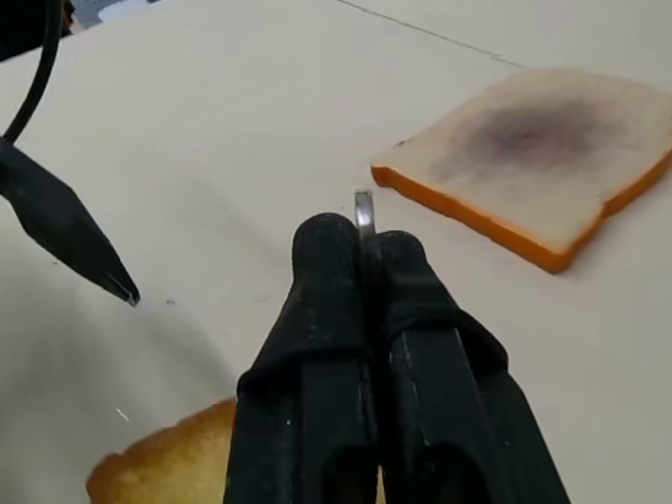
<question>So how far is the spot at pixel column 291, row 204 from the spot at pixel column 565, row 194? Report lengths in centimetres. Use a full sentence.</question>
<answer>The spot at pixel column 291, row 204 and the spot at pixel column 565, row 194 sit about 12.9 centimeters from each other.</answer>
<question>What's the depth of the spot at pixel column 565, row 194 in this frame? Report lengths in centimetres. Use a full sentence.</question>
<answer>The range from the camera to the spot at pixel column 565, row 194 is 24.9 centimeters.</answer>
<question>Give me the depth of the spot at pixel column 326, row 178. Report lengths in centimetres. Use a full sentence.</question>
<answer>The depth of the spot at pixel column 326, row 178 is 30.5 centimeters.</answer>
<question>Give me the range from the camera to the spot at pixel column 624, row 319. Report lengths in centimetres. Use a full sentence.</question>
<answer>In this image, the depth of the spot at pixel column 624, row 319 is roughly 21.3 centimeters.</answer>
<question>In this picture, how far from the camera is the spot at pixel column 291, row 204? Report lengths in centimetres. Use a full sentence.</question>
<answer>From the lens, the spot at pixel column 291, row 204 is about 29.4 centimeters away.</answer>
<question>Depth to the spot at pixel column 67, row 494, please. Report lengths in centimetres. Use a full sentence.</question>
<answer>The scene depth at the spot at pixel column 67, row 494 is 19.8 centimeters.</answer>
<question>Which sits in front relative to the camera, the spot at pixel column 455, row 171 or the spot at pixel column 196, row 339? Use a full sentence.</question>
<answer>In the depth comparison of the spot at pixel column 455, row 171 and the spot at pixel column 196, row 339, the closer one is the spot at pixel column 196, row 339.</answer>
